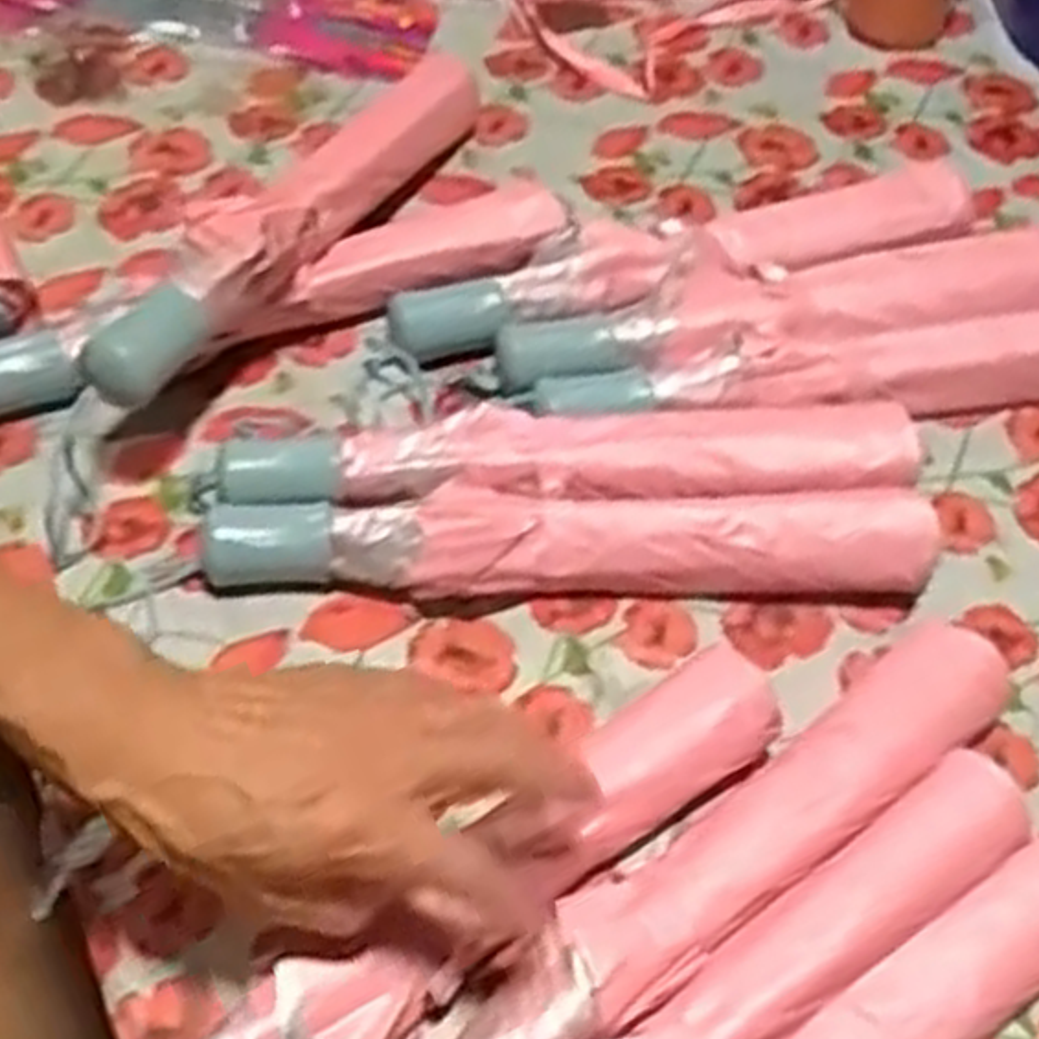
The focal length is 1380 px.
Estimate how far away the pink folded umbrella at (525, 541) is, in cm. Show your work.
Edges: (201, 541), (942, 541)
Actual size ≈ 34.3 cm
Size in the image = 942 - 201 = 741 px
Depth = focal length * actual size / size in the image = 1380 * 34.3 / 741 = 63.9 cm
